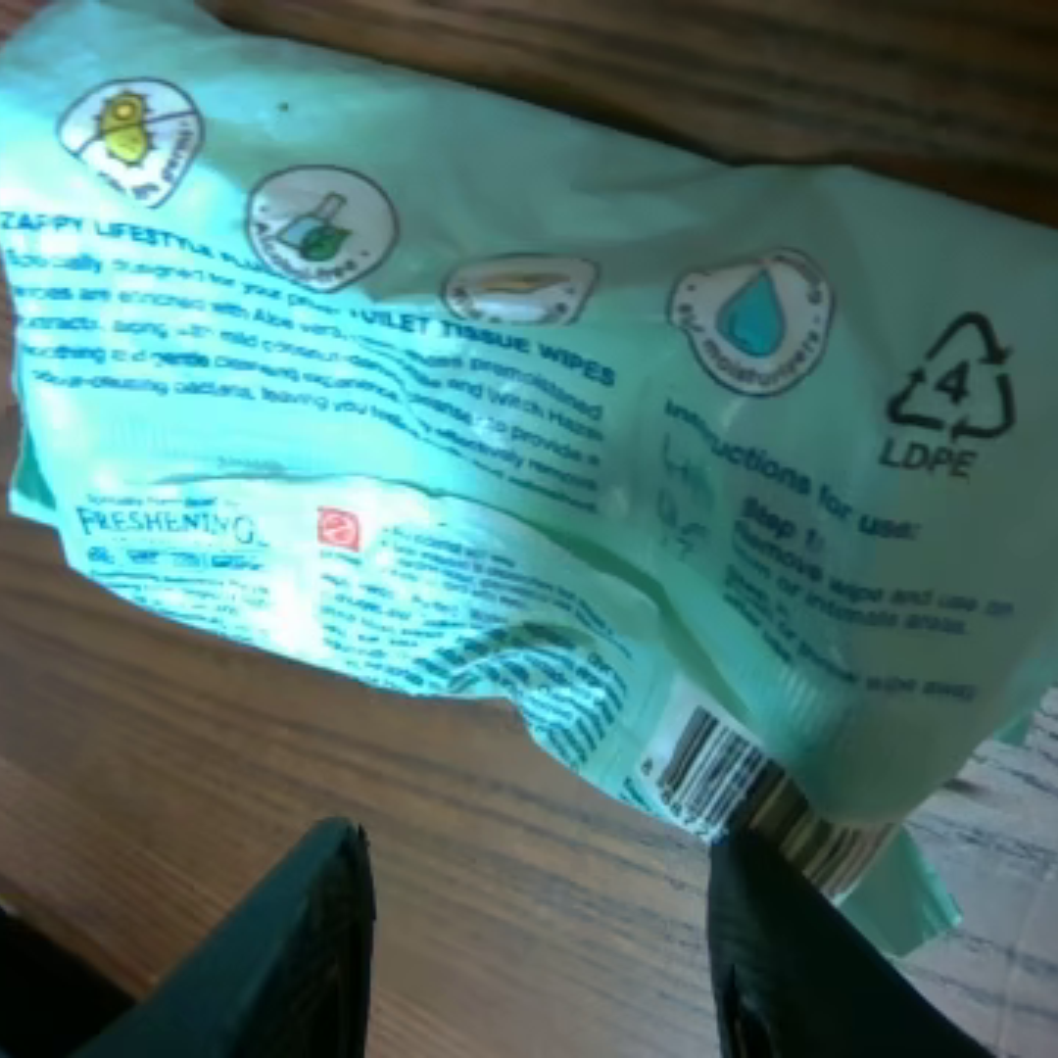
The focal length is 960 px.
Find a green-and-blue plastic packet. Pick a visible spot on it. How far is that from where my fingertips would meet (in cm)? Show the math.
Where the fingertips would meet: pixel (559, 874), depth ≈ 9.5 cm
Green-and-blue plastic packet: pixel (565, 421), depth ≈ 8.5 cm
Forward = object depth - fingertip depth = 8.5 - 9.5 = -1.0 cm
Right of the fingertips ≈ 0.1 cm
Down from the fingertips ≈ -4.4 cm
Total distance = sqrt(forward^2 + right^2 + down^2) = sqrt((-1.0)^2 + 0.1^2 + (-4.4)^2) = 4.5 cm
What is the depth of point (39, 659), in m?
0.20
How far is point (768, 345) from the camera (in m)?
0.08
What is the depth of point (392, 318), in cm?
8.4
